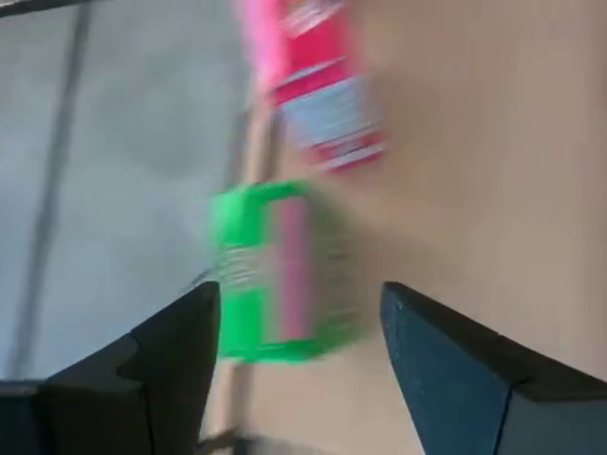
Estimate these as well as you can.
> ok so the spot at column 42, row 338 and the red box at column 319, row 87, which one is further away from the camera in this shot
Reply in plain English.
Probably the spot at column 42, row 338.
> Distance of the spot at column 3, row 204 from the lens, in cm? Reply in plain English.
About 166.4 centimetres from the camera.
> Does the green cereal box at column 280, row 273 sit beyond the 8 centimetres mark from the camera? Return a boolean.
true
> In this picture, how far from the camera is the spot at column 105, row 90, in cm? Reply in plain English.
Around 159.5 centimetres.
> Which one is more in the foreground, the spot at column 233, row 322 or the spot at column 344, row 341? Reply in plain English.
The spot at column 233, row 322 is closer.
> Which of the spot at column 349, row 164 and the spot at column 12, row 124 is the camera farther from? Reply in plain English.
Farther: the spot at column 12, row 124
